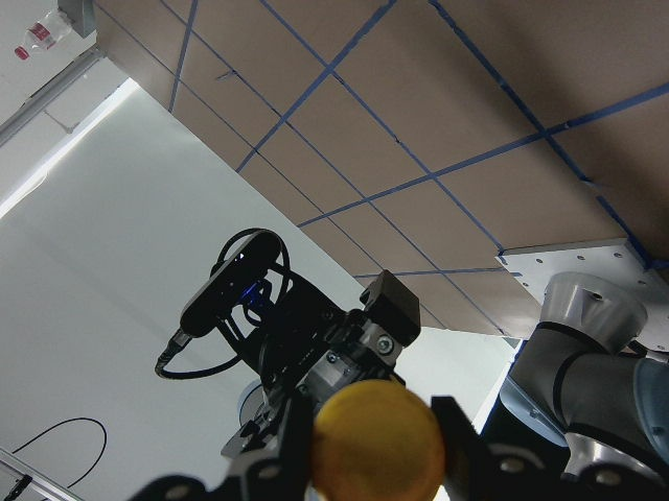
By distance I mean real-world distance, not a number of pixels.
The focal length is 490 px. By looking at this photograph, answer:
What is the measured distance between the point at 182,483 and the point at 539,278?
836 mm

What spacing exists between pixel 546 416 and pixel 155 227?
6.730 ft

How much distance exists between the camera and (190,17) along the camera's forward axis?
0.890 m

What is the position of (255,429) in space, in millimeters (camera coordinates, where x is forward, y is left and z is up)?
(248, 41, -91)

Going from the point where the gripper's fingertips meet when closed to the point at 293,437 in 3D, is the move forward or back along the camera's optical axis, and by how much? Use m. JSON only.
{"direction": "back", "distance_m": 0.030}

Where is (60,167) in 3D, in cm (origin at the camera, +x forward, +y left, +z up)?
(222.3, 126.7, 38.1)

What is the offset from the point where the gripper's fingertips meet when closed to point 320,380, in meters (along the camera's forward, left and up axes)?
(0.089, 0.020, -0.009)

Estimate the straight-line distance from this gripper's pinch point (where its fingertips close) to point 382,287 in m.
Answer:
0.093

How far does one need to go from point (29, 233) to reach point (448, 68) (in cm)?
219.5

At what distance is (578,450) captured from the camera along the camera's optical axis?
1.921 feet

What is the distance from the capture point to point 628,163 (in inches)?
21.85

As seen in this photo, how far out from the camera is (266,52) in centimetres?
82.7

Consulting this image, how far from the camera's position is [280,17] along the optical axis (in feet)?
2.395

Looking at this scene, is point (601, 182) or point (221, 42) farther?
point (221, 42)

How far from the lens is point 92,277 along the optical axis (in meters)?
2.245

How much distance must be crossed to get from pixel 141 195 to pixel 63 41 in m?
1.036

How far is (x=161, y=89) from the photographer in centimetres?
125.8

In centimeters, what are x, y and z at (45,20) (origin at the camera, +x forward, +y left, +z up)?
(127.4, 76.9, 60.9)

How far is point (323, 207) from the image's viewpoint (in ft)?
3.987

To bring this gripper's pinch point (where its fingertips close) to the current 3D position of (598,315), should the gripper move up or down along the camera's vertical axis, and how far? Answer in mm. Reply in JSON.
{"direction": "down", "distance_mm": 40}

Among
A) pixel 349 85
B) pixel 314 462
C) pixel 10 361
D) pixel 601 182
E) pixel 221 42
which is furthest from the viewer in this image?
pixel 10 361

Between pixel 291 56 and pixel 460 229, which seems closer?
pixel 291 56

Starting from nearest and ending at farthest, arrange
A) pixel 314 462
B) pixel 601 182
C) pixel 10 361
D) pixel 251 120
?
pixel 314 462, pixel 601 182, pixel 251 120, pixel 10 361

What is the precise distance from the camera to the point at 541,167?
644mm

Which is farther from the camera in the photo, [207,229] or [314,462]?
[207,229]

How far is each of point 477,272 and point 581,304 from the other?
0.895 ft

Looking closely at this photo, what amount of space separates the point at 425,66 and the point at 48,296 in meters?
2.157
